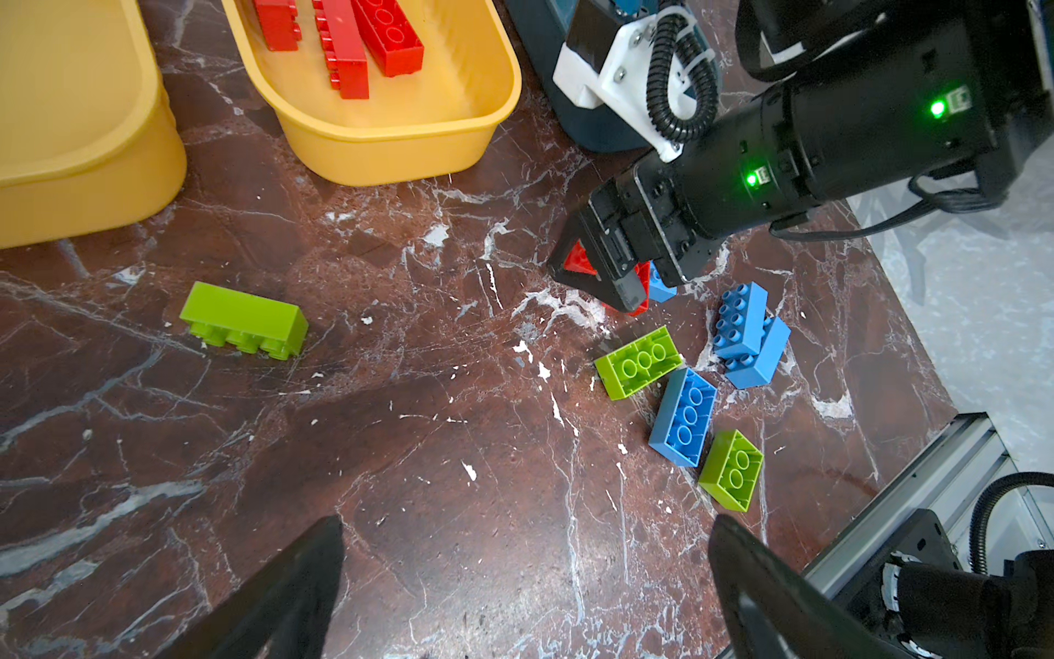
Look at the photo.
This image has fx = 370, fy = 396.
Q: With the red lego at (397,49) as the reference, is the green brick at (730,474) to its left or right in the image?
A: right
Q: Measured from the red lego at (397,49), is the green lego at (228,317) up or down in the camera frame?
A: down
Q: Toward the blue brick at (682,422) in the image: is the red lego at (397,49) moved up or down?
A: down
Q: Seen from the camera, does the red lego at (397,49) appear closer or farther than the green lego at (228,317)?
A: farther
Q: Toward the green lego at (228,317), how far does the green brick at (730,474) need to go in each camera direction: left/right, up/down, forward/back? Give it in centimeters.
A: 30.9 left / 11.0 up / 9.5 back
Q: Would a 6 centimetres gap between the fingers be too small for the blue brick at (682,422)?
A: No.
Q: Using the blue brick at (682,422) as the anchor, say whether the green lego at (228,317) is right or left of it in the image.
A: left
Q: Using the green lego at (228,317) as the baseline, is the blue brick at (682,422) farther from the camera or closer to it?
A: farther
